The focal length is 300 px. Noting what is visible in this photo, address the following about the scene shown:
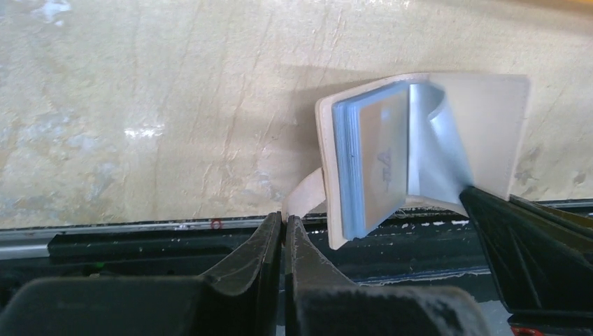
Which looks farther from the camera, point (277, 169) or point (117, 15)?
point (277, 169)

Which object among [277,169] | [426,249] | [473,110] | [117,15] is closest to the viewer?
[117,15]

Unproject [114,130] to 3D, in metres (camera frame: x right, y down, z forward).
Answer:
(-0.118, -0.025, 0.189)

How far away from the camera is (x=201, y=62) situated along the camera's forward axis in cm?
18.1

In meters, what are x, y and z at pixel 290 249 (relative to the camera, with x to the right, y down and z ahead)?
(-0.003, 0.025, 0.096)

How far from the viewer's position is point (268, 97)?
0.198m

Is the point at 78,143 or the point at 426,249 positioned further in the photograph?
the point at 426,249

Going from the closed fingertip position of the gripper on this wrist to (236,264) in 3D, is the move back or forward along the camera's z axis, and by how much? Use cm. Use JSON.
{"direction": "back", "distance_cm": 6.5}

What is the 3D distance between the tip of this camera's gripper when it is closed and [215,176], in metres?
0.089

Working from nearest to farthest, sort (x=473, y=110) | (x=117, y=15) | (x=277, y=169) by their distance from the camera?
(x=117, y=15) → (x=473, y=110) → (x=277, y=169)

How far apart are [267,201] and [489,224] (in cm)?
15.5

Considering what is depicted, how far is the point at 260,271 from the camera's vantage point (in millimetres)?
78

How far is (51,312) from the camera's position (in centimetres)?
3.0

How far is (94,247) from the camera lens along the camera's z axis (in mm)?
219

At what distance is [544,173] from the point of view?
276mm

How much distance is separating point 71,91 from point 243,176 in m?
0.115

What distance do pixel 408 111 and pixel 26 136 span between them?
0.799 ft

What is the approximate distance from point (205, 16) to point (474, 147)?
18.3 cm

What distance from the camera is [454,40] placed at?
0.204 metres

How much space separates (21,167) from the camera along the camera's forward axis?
188 mm

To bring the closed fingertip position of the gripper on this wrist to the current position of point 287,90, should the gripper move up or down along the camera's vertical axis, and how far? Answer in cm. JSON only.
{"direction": "up", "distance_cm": 7.7}

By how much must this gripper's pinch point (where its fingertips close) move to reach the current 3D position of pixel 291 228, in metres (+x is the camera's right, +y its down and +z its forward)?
(0.004, -0.002, -0.030)

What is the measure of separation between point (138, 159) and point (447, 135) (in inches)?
8.19

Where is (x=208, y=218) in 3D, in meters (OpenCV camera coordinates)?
(-0.072, 0.037, 0.231)

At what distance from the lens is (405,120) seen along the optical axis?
0.206 m

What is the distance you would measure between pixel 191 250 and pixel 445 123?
0.209m

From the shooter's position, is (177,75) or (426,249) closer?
(177,75)
